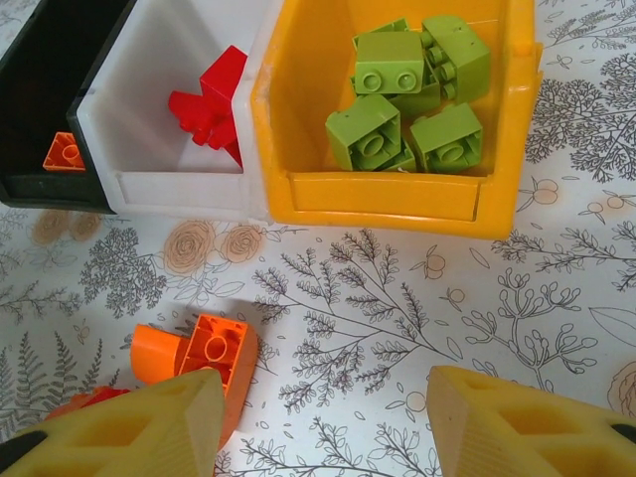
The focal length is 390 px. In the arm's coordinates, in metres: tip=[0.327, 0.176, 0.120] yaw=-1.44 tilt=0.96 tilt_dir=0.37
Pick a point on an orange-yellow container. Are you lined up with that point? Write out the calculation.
Orange-yellow container: pixel (303, 84)
Spot straight below the gripper: (397, 412)
Gap right in the image: about -0.023 m
Gap up in the image: about 0.161 m
Image right, in the arm's axes = (cos(yaw), sin(yaw)) = (cos(-1.44), sin(-1.44)) = (0.130, -0.991)
Image up, in the arm's axes = (-sin(yaw), cos(yaw)) = (0.991, 0.130)
Move = gap right * image right + gap up * image up = -0.023 * (0.130, -0.991) + 0.161 * (0.991, 0.130) = (0.157, 0.044) m
New position = tip + move = (0.327, 0.176) + (0.157, 0.044) = (0.484, 0.220) m
Distance to move = sqrt(0.157^2 + 0.044^2) = 0.163 m
Lined up (within 0.02 m)? 0.163 >= 0.02, so no
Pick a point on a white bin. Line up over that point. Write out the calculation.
White bin: pixel (213, 193)
Spot straight below the gripper: (397, 412)
Gap right in the image: about -0.085 m
Gap up in the image: about 0.115 m
Image right, in the arm's axes = (cos(yaw), sin(yaw)) = (cos(-1.44), sin(-1.44)) = (0.130, -0.991)
Image up, in the arm's axes = (-sin(yaw), cos(yaw)) = (0.991, 0.130)
Move = gap right * image right + gap up * image up = -0.085 * (0.130, -0.991) + 0.115 * (0.991, 0.130) = (0.103, 0.099) m
New position = tip + move = (0.327, 0.176) + (0.103, 0.099) = (0.430, 0.275) m
Distance to move = sqrt(0.103^2 + 0.099^2) = 0.143 m
Lined up before moving (within 0.02 m)? 0.143 >= 0.02, so no
